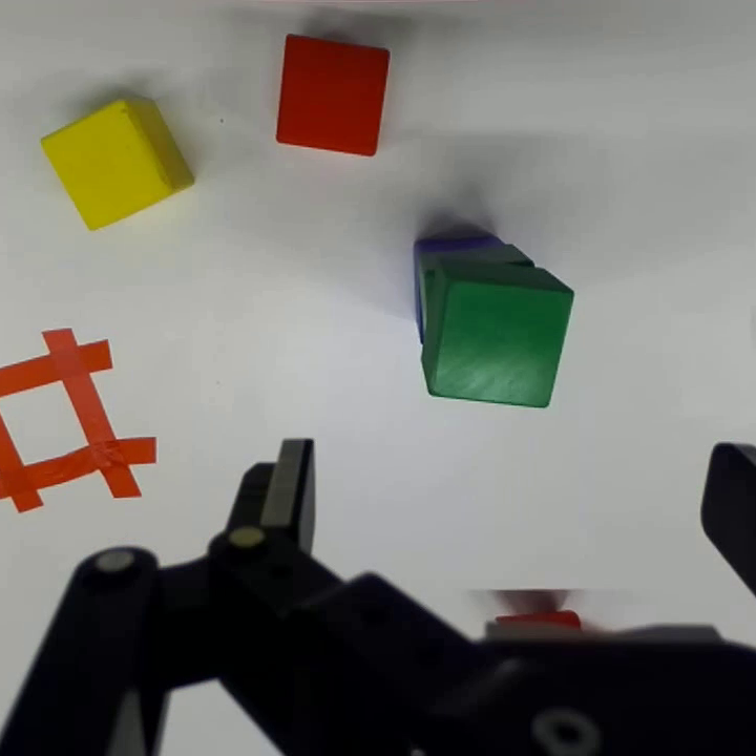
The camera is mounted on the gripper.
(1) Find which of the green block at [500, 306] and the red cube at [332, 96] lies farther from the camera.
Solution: red cube
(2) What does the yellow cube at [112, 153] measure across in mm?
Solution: 62
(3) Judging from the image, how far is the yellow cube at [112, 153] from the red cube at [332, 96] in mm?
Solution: 112
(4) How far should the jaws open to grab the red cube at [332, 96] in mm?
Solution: 49
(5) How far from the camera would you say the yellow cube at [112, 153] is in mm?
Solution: 356
